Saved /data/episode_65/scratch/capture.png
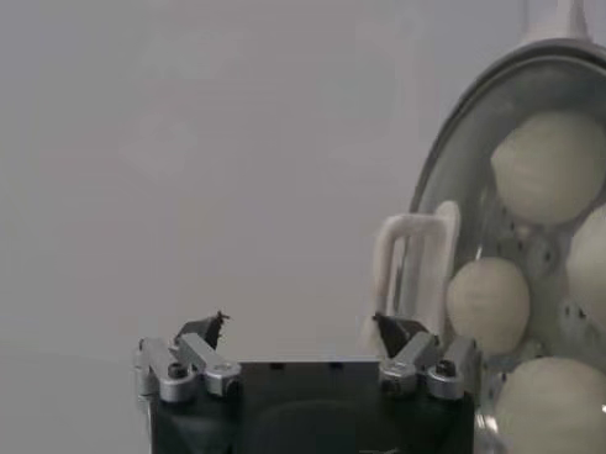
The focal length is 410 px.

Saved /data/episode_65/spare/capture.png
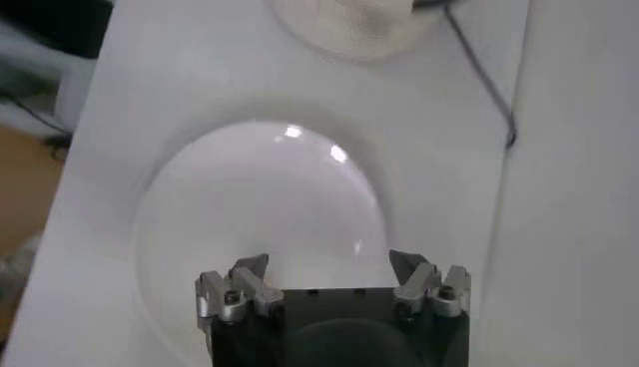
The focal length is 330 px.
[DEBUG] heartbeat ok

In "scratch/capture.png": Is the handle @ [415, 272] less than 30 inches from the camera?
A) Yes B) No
A) Yes

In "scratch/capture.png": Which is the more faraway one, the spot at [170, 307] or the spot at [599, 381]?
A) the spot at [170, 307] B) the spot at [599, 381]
A) the spot at [170, 307]

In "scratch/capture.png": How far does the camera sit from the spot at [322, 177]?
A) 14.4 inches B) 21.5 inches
B) 21.5 inches

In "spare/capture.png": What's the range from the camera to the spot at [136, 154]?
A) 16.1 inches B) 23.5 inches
A) 16.1 inches

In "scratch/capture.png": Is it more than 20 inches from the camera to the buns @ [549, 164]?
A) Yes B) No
B) No

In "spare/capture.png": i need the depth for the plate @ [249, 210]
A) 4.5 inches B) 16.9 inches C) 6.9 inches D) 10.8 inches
B) 16.9 inches

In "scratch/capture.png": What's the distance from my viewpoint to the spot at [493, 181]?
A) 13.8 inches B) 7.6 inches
A) 13.8 inches

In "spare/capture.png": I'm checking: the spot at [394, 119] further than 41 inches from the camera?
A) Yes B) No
B) No

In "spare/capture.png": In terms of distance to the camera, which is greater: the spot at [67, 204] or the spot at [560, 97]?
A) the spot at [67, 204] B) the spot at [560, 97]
B) the spot at [560, 97]

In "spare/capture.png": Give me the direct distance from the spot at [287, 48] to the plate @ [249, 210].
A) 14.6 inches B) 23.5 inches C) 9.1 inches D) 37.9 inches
C) 9.1 inches

